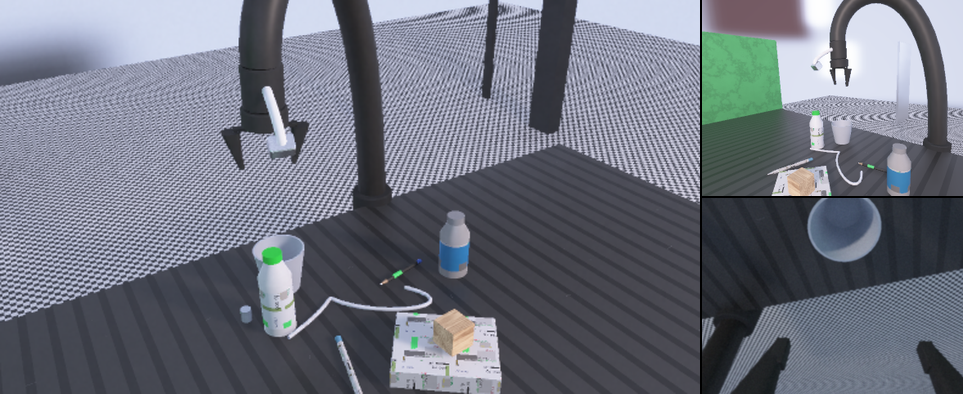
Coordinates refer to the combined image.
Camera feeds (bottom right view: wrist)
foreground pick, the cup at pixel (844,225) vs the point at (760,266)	cup at pixel (844,225)
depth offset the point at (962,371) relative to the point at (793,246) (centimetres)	176.5
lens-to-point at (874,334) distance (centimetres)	167.3
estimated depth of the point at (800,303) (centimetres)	144.4
